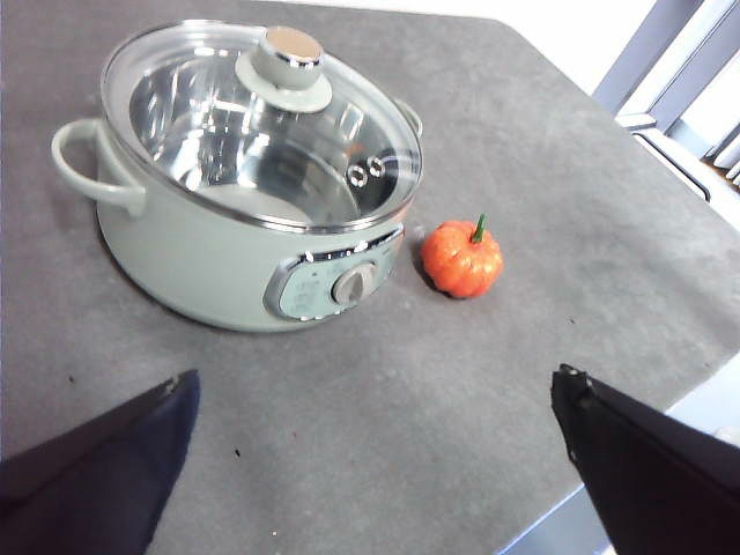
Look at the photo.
> Taking the lid as the reference point, is the orange pumpkin to the right or to the left in the picture?
right
> Where is the orange pumpkin relative to the pot at (x=252, y=190) in the image, left or right?
right
> The lid remains still. In the picture, must the orange pumpkin travel down or up to get to it?
up
